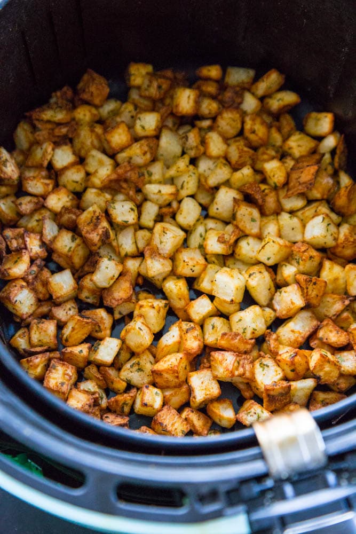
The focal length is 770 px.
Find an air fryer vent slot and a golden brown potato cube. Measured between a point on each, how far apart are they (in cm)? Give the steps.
Air fryer vent slot: at (151, 495), depth: about 34.7 cm
Golden brown potato cube: at (297, 329), depth: about 41.2 cm
Offset in the image plane: about 10.4 cm
Depth offset = 41.2 - 34.7 = 6.5 cm
Distance = sqrt(offset in the image plane^2 + depth offset^2) = sqrt(10.4^2 + 6.5^2) = 12.3 cm
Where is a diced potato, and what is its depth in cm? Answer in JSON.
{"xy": [60, 378], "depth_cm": 38.8}
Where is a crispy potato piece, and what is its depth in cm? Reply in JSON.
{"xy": [252, 413], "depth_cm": 38.6}
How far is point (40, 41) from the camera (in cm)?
42.2
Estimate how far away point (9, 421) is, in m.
0.32
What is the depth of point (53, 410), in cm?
35.1
